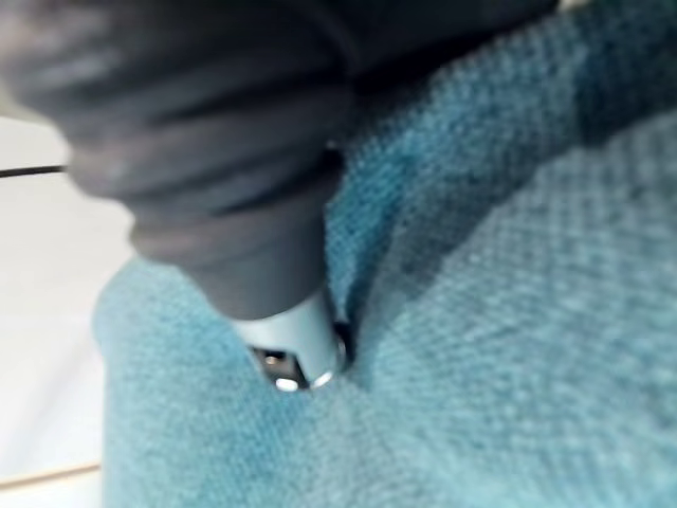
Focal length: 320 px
### Looking at this photo, is pixel <474, 186> farther from the camera than pixel <63, 188>?
nope

### Of the two, pixel <102, 393> and pixel <439, 327>, which is closest to the camera?
pixel <439, 327>

### Pixel <439, 327> to pixel <474, 186>, how far in millimeters?
approximately 42mm

### Pixel <578, 124> — depth in millimeters?
approximately 70mm

### Give the depth of pixel <471, 160> relative to the camera. I need it in millimeters.
approximately 88mm

### Quick one: depth of pixel <597, 193> in millimeters?
approximately 64mm

